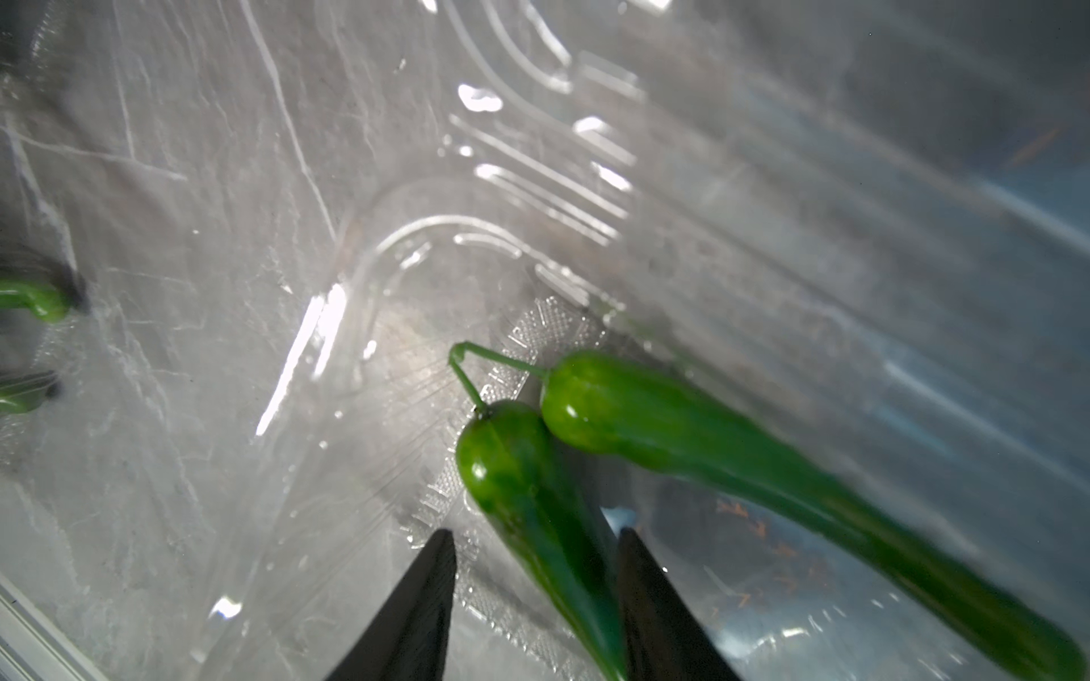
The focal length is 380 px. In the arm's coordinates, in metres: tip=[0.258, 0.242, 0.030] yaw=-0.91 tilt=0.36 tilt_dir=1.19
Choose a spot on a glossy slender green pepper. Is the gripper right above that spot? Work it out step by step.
Glossy slender green pepper: at (508, 466)
Spot straight below the gripper: (536, 550)
Gap right in the picture ≈ -0.006 m
Gap up in the picture ≈ 0.022 m
Picture right, in the arm's axes = (cos(yaw), sin(yaw)) = (cos(-0.91), sin(-0.91)) = (0.614, -0.790)
Picture up, in the arm's axes = (-sin(yaw), cos(yaw)) = (0.790, 0.614)
Move = gap right × picture right + gap up × picture up = -0.006 × (0.614, -0.790) + 0.022 × (0.790, 0.614) = (0.014, 0.018) m
Goal = tip + move = (0.258, 0.242) + (0.014, 0.018) = (0.272, 0.260) m
Length of the move = √(0.014² + 0.018²) = 0.023 m
Lined up (within 0.02 m)? 0.023 ≥ 0.02, so no
